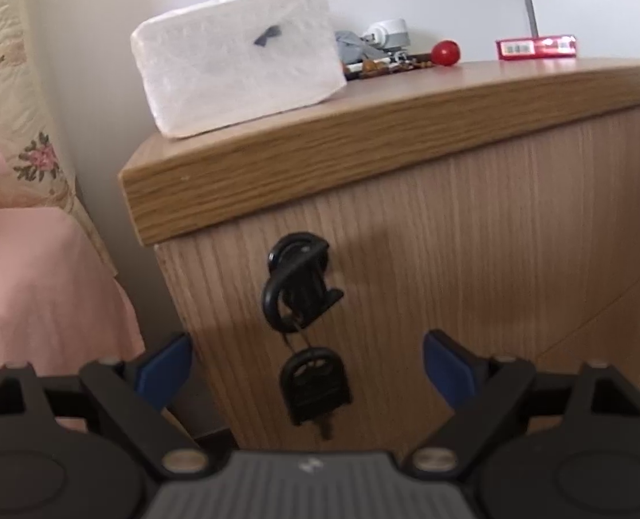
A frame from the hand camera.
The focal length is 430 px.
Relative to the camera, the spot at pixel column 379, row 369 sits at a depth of 18.5 centimetres.
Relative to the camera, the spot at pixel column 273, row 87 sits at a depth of 17.2 centimetres.
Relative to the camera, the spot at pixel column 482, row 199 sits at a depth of 17.6 centimetres.
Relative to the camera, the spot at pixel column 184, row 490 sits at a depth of 5.3 centimetres.
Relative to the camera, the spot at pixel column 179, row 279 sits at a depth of 13.9 centimetres.
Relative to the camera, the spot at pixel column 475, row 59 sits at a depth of 65.7 centimetres.
